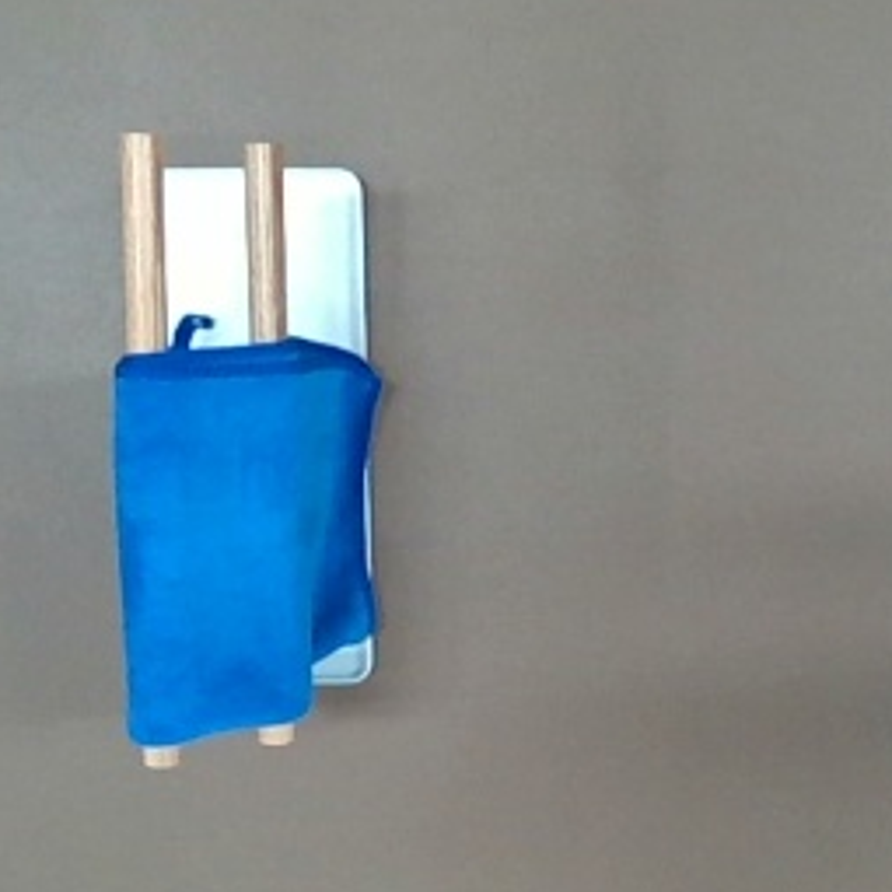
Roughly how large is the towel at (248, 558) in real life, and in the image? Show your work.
True size ≈ 15.0 cm
Opposite edges: (248, 348), (248, 725)
Apparent size = 725 - 348 = 377 px
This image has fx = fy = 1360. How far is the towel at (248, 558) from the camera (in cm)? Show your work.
Depth = focal length * true size / apparent size = 1360 * 15.0 / 377 = 54.1 cm
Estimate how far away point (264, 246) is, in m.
0.528
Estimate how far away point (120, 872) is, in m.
0.667
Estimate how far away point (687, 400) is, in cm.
65.3
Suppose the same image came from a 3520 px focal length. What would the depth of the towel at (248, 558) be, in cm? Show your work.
Depth = focal length * true size / apparent size = 3520 * 15.0 / 377 = 140.1 cm
